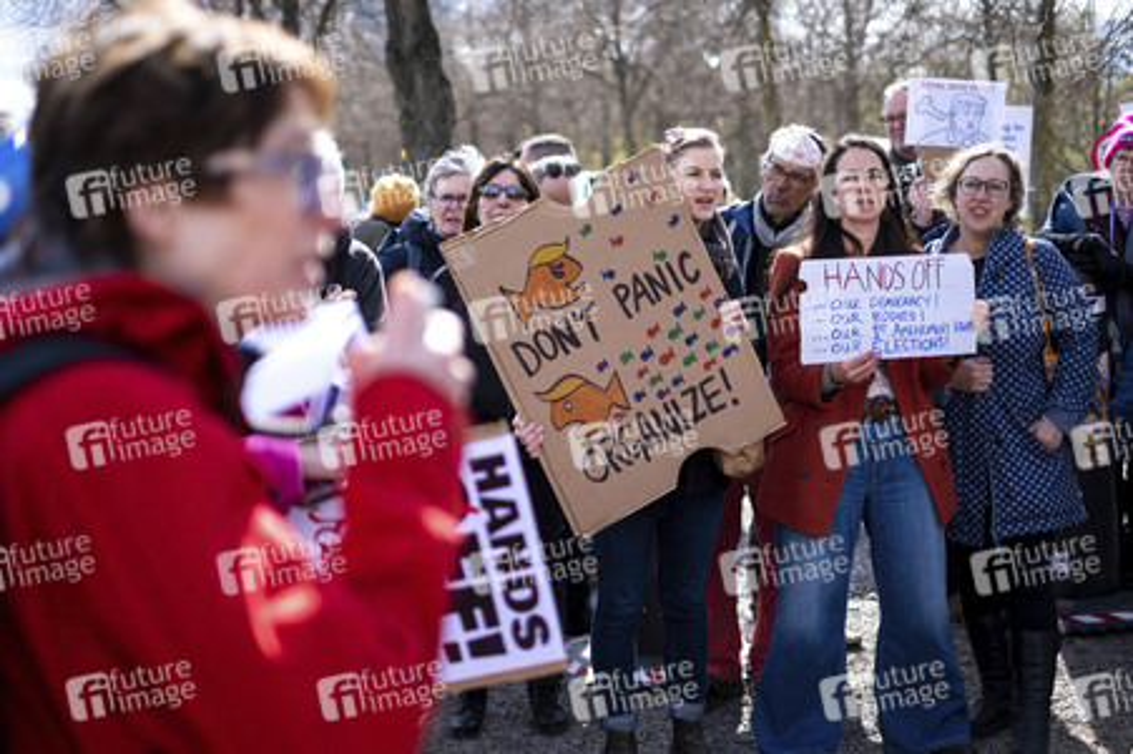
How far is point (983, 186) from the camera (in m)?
4.592
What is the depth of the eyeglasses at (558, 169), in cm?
572.0
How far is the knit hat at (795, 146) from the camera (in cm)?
502.0
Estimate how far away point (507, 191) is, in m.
4.997
